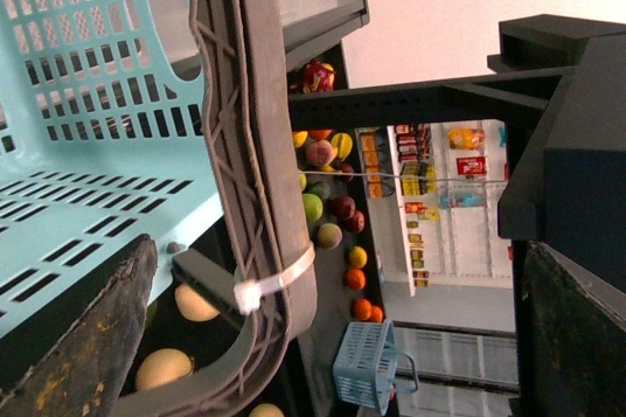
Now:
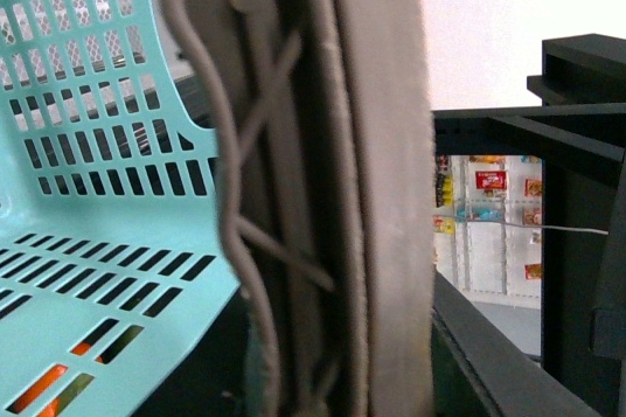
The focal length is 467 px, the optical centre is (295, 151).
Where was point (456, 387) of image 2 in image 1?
on the gripper
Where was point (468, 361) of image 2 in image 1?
on the gripper
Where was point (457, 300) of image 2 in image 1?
on the gripper
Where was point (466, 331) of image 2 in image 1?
on the gripper
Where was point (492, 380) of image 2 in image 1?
on the gripper
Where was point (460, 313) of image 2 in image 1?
on the gripper
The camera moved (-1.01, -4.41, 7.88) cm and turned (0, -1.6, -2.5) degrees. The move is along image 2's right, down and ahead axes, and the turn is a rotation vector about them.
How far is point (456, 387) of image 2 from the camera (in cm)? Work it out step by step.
In image 1: it moves with the camera, so can't triangulate
Depth by eye ≈ 7.2 cm
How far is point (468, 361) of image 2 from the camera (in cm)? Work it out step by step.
In image 1: it moves with the camera, so can't triangulate
Depth by eye ≈ 6.9 cm
